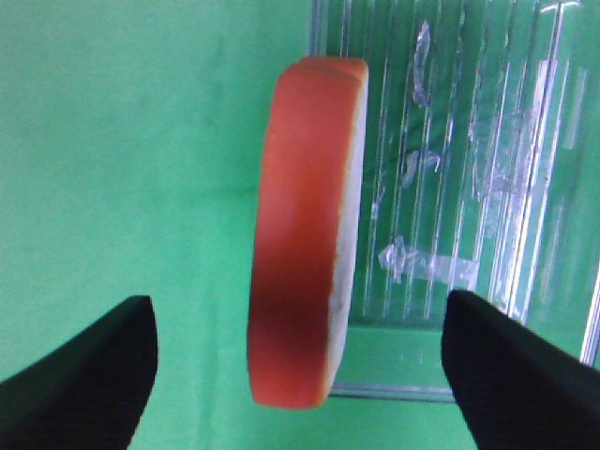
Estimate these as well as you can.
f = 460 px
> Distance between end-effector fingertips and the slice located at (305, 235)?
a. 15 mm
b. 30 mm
b
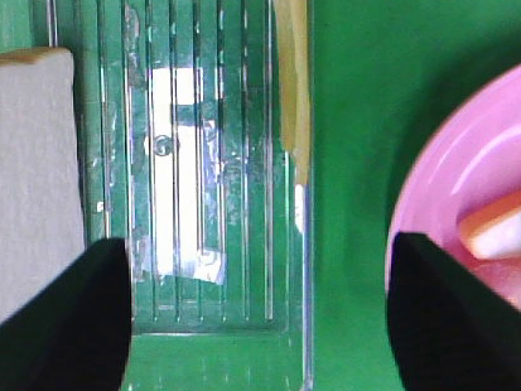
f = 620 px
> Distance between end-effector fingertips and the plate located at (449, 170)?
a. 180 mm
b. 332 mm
a
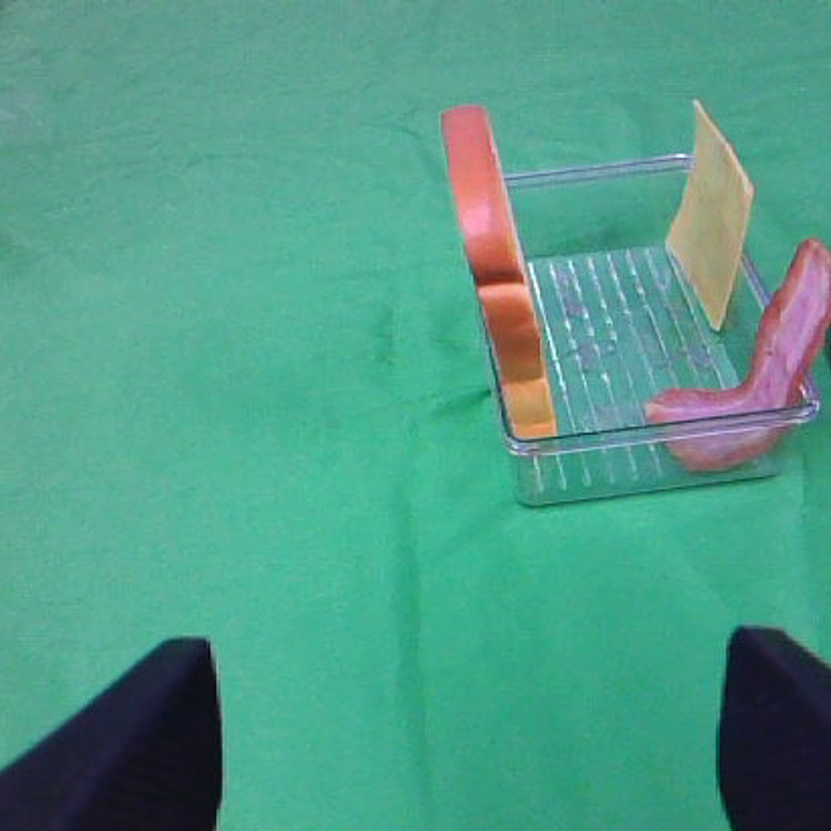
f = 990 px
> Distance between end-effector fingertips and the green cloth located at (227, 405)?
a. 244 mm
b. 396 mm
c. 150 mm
b
